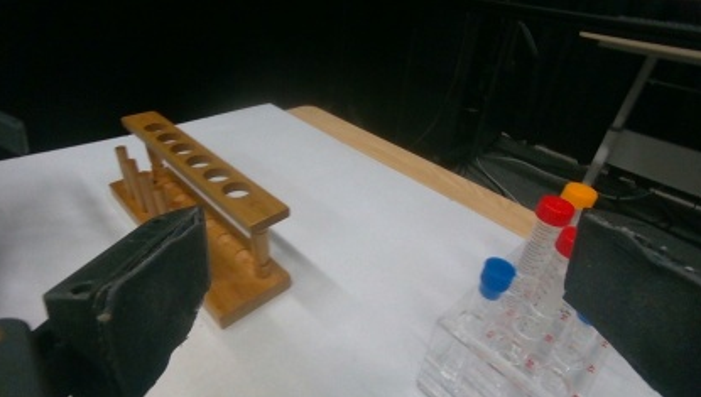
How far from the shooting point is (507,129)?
7.133 feet

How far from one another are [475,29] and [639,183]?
1157 millimetres

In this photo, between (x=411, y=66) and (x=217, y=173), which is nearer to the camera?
(x=217, y=173)

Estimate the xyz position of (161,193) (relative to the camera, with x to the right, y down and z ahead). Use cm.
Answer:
(-15.7, -0.4, 30.3)

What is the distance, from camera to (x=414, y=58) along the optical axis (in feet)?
4.93

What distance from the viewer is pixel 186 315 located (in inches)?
3.05

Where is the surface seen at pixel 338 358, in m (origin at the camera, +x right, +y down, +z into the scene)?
(-0.009, 0.118, 0.270)

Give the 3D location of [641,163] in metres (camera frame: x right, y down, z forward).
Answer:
(1.127, -0.138, 1.418)

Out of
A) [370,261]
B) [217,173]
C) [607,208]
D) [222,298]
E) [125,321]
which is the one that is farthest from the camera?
[607,208]

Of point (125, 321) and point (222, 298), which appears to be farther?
point (222, 298)

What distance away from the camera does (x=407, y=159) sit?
0.59 meters

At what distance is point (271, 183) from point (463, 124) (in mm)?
1445

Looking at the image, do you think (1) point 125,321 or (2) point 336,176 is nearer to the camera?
(1) point 125,321

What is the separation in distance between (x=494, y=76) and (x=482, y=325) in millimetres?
1566

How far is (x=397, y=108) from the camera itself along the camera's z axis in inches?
64.68

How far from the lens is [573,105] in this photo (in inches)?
75.34

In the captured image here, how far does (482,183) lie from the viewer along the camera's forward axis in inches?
68.84

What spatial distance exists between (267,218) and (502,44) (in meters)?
1.58

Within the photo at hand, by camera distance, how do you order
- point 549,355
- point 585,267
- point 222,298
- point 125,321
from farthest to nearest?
point 222,298, point 549,355, point 585,267, point 125,321

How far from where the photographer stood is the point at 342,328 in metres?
0.29

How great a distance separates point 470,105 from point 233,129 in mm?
1384

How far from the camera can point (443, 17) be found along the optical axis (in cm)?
138.5

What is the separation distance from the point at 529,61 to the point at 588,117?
0.42 metres
